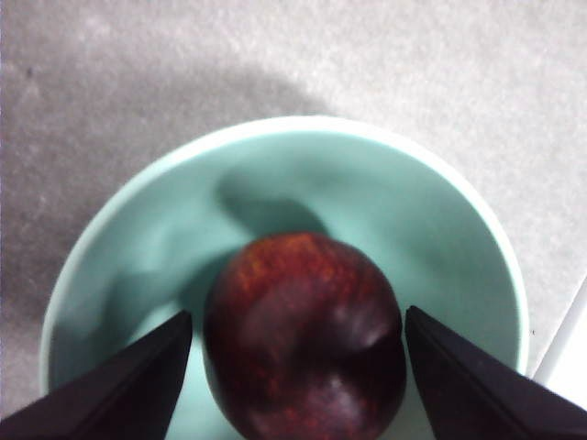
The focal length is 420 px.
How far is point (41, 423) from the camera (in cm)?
7.0
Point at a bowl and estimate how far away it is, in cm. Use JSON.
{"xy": [138, 238], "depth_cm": 11.4}
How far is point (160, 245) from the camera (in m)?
0.13
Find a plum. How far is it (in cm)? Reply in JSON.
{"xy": [305, 336], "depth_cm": 9.8}
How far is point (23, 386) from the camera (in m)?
0.15
